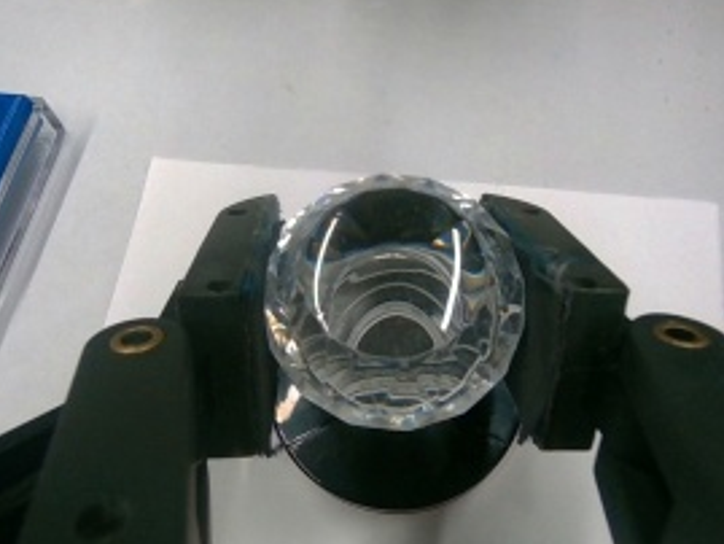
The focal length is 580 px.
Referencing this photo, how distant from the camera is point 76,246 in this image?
0.15 metres

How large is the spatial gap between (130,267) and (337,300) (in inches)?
2.81

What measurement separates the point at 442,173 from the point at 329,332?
73 mm

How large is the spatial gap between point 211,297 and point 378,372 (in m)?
0.03

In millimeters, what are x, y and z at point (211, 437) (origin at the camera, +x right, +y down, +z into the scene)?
(-23, 25, 86)

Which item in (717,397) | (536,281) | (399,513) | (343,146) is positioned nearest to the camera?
(717,397)

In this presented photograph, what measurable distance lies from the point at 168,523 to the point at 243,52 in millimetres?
154

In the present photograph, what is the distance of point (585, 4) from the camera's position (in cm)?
17.6

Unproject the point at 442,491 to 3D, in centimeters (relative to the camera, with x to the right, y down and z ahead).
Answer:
(1.4, 3.9, 10.2)

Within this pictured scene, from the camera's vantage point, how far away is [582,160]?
0.15m

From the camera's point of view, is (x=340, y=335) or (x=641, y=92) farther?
(x=641, y=92)

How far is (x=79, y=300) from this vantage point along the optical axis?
144mm

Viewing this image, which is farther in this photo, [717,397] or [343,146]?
[343,146]

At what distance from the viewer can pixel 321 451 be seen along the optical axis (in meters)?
0.10

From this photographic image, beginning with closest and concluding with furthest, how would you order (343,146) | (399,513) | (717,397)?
1. (717,397)
2. (399,513)
3. (343,146)

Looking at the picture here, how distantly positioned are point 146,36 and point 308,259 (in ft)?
0.40

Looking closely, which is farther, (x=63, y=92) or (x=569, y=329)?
(x=63, y=92)

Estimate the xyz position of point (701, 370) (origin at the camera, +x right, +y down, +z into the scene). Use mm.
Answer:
(41, 12, 71)

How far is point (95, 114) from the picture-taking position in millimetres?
168

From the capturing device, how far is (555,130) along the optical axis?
0.16 m

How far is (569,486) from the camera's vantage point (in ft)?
0.40

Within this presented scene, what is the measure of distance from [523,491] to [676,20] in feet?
0.46

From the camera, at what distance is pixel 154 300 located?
0.469 ft
